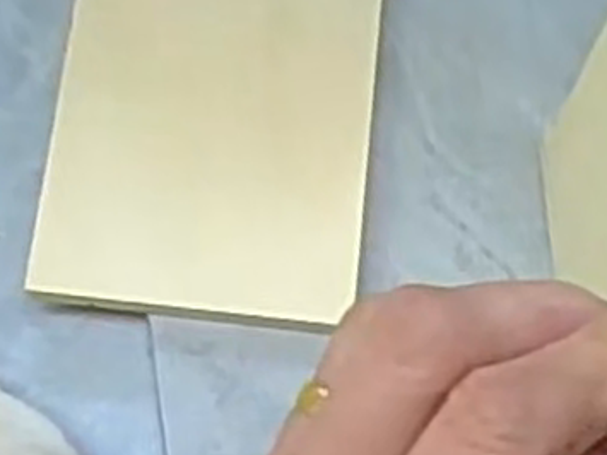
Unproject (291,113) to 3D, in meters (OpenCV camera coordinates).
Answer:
(-0.003, -0.027, 0.313)

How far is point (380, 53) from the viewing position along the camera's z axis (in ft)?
1.07

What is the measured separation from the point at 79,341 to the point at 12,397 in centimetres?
2.0

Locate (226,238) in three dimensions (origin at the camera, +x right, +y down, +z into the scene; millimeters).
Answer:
(-18, 3, 303)

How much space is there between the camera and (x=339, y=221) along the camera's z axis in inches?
12.00

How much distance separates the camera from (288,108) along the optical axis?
1.030 feet

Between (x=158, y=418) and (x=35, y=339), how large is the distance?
3.6 centimetres

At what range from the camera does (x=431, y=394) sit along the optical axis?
20.4cm

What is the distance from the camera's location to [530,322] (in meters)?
0.21

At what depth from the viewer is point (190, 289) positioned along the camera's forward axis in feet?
0.98

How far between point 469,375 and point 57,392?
0.424 ft

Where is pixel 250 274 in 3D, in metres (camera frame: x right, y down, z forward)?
(-0.012, 0.011, 0.300)

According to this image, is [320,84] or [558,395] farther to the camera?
[320,84]

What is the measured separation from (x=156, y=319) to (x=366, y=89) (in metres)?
0.07

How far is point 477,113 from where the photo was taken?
0.32 metres

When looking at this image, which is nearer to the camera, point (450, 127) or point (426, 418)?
point (426, 418)

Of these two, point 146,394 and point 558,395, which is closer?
point 558,395

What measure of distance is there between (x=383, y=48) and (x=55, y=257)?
0.10 m

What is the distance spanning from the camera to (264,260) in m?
0.30

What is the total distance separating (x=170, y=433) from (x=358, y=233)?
62 mm

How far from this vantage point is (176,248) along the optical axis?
30.2 cm
